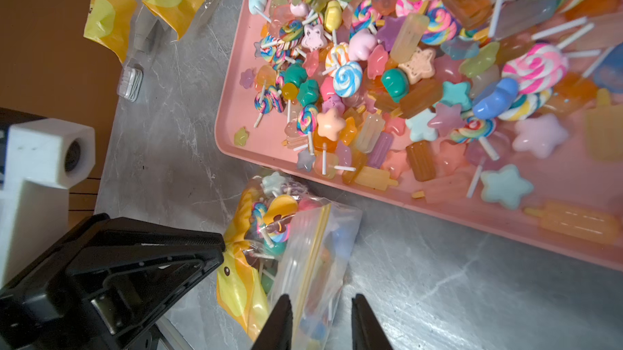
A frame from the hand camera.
move needed by the fingertips to reach the pink tray at (585, 184), gripper frame
Give it in centimeters.
=> Right 14.2 cm / up 2.8 cm / forward 4.8 cm.
